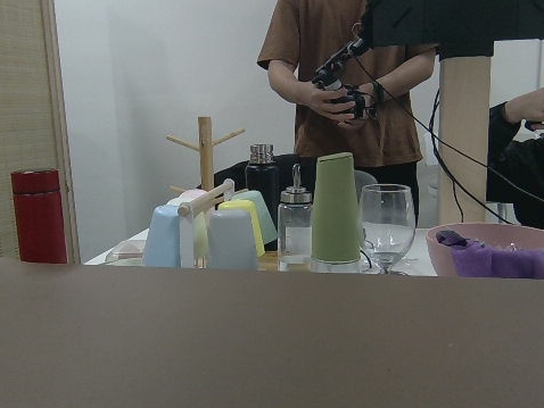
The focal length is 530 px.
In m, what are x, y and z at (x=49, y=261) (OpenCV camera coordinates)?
(-0.315, 0.082, 0.746)

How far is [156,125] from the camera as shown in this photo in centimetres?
262.5

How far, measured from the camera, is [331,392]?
37.5cm

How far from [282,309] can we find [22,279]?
0.332 metres

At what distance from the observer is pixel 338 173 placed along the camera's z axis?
727mm

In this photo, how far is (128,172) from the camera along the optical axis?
267.9 centimetres

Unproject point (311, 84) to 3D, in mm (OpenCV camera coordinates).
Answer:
(108, -329, 1458)

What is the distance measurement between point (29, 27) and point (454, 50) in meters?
1.322

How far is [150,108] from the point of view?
8.571 ft

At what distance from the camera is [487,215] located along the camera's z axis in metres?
1.176

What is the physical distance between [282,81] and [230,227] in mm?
936

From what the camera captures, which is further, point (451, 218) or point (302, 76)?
point (302, 76)

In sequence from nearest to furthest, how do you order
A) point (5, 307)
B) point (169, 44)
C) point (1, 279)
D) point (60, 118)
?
point (5, 307), point (1, 279), point (60, 118), point (169, 44)

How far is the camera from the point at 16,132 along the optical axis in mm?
1653

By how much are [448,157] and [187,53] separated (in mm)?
1707

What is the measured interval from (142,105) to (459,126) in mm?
1823

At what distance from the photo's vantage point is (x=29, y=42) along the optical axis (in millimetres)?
1696

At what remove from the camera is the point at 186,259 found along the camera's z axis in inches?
28.64

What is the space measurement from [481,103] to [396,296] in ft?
2.400

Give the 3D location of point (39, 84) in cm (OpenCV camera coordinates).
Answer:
(-77.1, -39.6, 174.5)

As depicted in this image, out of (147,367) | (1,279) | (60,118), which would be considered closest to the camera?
(147,367)

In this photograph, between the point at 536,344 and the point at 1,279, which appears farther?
the point at 1,279

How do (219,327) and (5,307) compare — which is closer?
(219,327)
